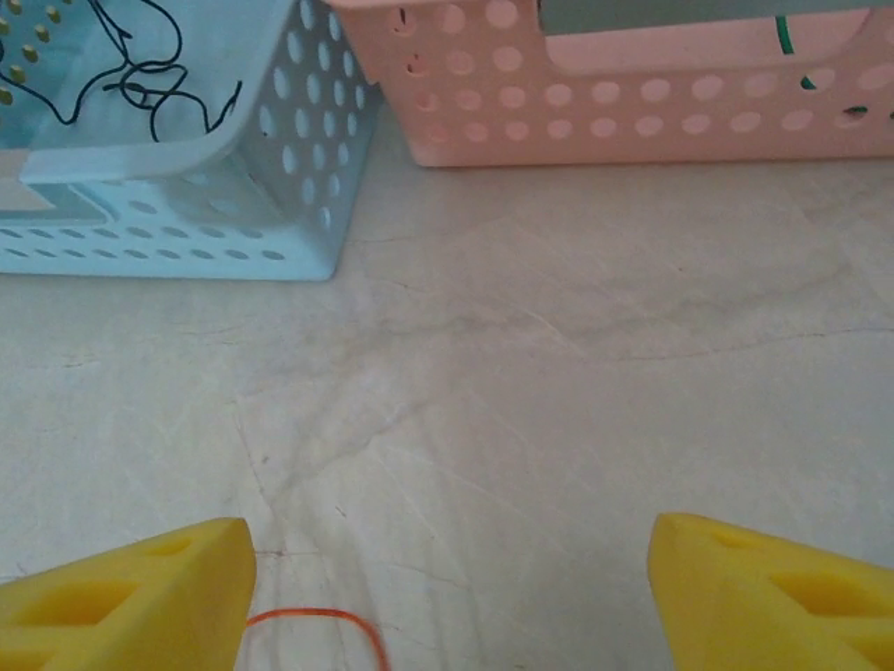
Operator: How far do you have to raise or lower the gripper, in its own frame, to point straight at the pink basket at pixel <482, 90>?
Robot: Up by 0.066 metres
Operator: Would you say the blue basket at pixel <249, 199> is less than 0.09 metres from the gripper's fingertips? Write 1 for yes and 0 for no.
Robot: 0
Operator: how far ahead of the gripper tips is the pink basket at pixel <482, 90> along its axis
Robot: 0.122 metres
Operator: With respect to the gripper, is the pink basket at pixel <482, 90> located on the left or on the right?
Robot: Right
